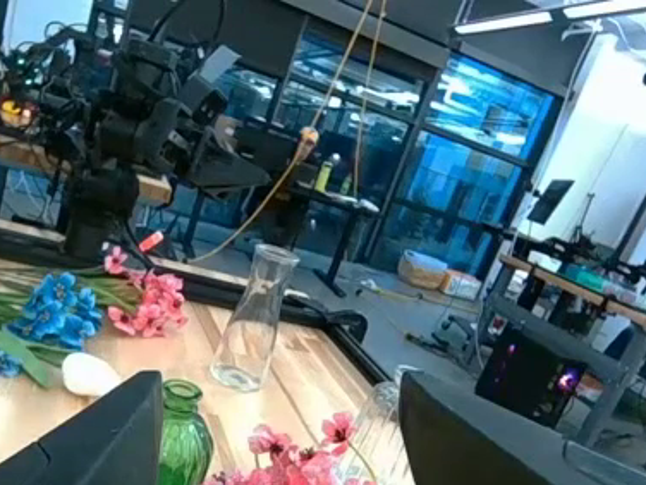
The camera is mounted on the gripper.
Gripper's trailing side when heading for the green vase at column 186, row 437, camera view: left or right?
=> Right.
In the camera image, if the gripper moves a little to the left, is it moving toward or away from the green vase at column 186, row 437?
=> Toward.
